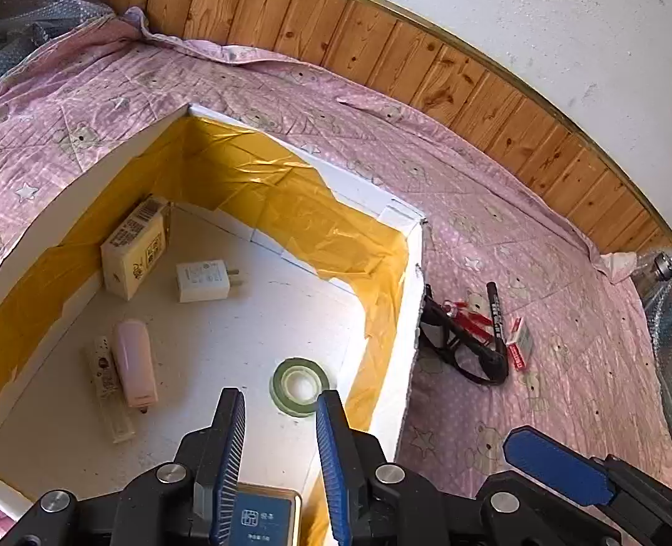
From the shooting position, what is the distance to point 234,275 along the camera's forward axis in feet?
1.127

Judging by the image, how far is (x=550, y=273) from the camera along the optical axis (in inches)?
25.52

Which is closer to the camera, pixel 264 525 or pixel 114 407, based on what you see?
pixel 264 525

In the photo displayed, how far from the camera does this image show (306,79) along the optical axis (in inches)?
25.60

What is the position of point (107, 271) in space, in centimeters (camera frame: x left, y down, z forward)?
(17.4, -0.4, 25.8)

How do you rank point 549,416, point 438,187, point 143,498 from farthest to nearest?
point 438,187 > point 549,416 > point 143,498

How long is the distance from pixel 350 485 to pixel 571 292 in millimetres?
740

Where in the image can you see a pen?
(496, 308)

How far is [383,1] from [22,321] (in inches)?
27.18

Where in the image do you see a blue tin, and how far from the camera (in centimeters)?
(268, 523), 18.1 centimeters

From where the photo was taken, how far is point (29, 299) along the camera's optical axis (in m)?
0.181

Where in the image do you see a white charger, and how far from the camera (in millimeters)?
[202,281], 300 millimeters

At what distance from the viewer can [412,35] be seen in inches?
23.08

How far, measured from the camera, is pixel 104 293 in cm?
27.4

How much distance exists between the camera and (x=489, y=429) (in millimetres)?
360

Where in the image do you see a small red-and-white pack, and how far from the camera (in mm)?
(519, 344), 428 mm

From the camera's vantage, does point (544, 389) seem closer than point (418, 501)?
No

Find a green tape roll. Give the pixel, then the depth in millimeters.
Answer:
(301, 367), 304 millimeters

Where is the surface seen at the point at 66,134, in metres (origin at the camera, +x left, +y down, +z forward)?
(0.311, -0.174, 0.352)

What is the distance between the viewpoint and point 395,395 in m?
0.195

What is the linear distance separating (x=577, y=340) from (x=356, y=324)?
17.39 inches

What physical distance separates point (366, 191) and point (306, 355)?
14.8cm

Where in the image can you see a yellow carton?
[136,251]
